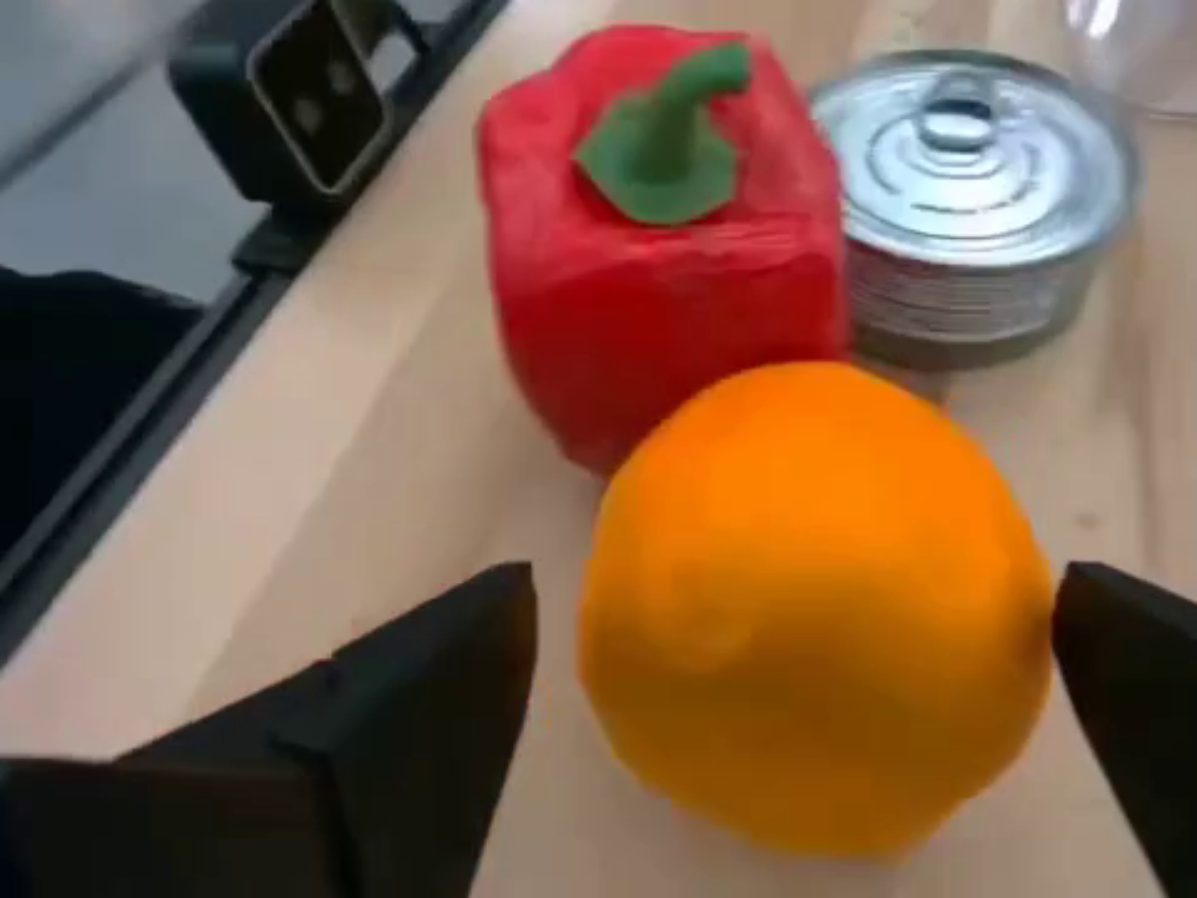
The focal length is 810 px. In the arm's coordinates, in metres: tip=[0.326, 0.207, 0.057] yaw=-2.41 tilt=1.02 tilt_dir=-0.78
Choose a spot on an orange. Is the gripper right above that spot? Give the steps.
Orange: pixel (816, 599)
Where the gripper would land: (792, 591)
Gap right in the picture: about 0.002 m
Gap up in the picture: about -0.010 m
Picture right, in the arm's axes = (cos(yaw), sin(yaw)) = (cos(-2.41), sin(-2.41)) = (-0.744, -0.668)
Picture up, in the arm's axes = (-sin(yaw), cos(yaw)) = (0.668, -0.744)
Move = gap right * picture right + gap up * picture up = 0.002 * (-0.744, -0.668) + (-0.010) * (0.668, -0.744) = (-0.008, 0.006) m
Goal = tip + move = (0.326, 0.207) + (-0.008, 0.006) = (0.318, 0.213) m
Length of the move = sqrt((-0.008)^2 + 0.006^2) = 0.010 m
Lined up (within 0.02 m)? 0.010 < 0.02, so yes
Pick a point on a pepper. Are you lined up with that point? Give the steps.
Pepper: pixel (657, 238)
Where the gripper would land: (792, 591)
Gap right in the picture: about -0.019 m
Gap up in the picture: about 0.054 m
Picture right, in the arm's axes = (cos(yaw), sin(yaw)) = (cos(-2.41), sin(-2.41)) = (-0.744, -0.668)
Picture up, in the arm's axes = (-sin(yaw), cos(yaw)) = (0.668, -0.744)
Move = gap right * picture right + gap up * picture up = -0.019 * (-0.744, -0.668) + 0.054 * (0.668, -0.744) = (0.050, -0.027) m
Goal = tip + move = (0.326, 0.207) + (0.050, -0.027) = (0.376, 0.180) m
Length of the move = sqrt(0.050^2 + (-0.027)^2) = 0.057 m
Lined up (within 0.02 m)? 0.057 >= 0.02, so no
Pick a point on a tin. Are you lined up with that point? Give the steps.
Tin: pixel (973, 185)
Where the gripper would land: (792, 591)
Gap right in the picture: about 0.048 m
Gap up in the picture: about 0.115 m
Picture right, in the arm's axes = (cos(yaw), sin(yaw)) = (cos(-2.41), sin(-2.41)) = (-0.744, -0.668)
Picture up, in the arm's axes = (-sin(yaw), cos(yaw)) = (0.668, -0.744)
Move = gap right * picture right + gap up * picture up = 0.048 * (-0.744, -0.668) + 0.115 * (0.668, -0.744) = (0.041, -0.118) m
Goal = tip + move = (0.326, 0.207) + (0.041, -0.118) = (0.367, 0.089) m
Length of the move = sqrt(0.041^2 + (-0.118)^2) = 0.125 m
Lined up (within 0.02 m)? 0.125 >= 0.02, so no
